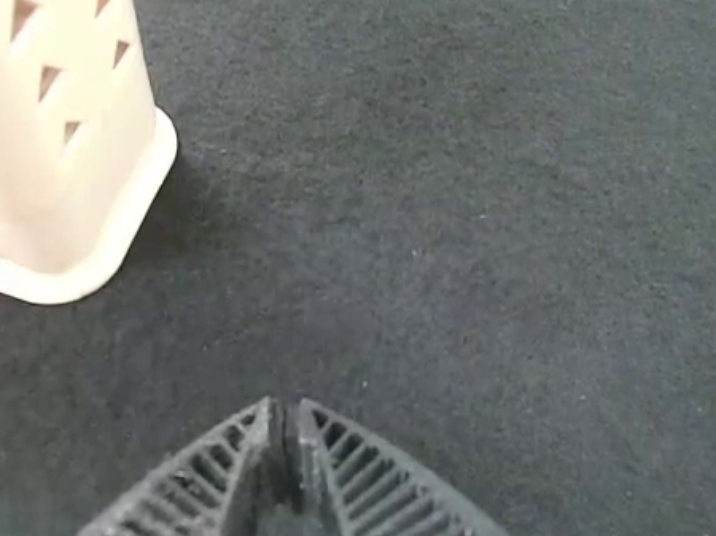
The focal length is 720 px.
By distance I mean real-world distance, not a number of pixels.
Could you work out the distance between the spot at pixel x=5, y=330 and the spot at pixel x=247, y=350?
Approximately 5.9 cm.
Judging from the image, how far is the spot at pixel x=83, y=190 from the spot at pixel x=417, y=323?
Approximately 8.7 cm.
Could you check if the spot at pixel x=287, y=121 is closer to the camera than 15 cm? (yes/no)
No.
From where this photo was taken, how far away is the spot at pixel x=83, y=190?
Approximately 16.7 cm.
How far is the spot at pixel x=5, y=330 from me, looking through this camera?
Approximately 17.4 cm.
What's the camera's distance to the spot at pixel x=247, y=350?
Approximately 17.7 cm.
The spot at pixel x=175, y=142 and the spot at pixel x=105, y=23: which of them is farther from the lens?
The spot at pixel x=175, y=142.
